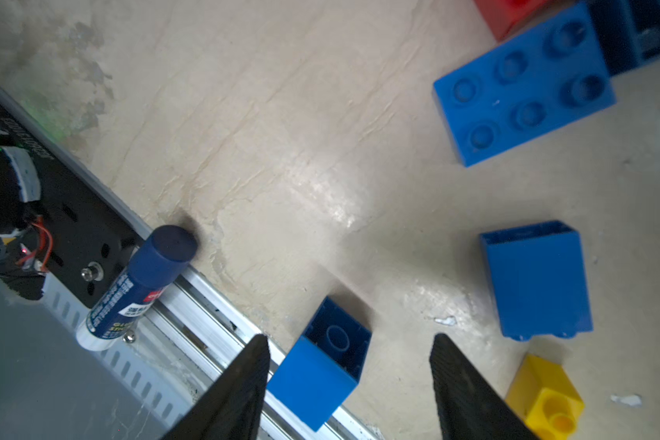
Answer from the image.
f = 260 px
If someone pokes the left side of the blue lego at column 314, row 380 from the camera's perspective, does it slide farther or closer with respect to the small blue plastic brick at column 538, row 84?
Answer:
closer
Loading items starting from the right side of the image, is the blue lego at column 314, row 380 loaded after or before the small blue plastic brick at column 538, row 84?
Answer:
after
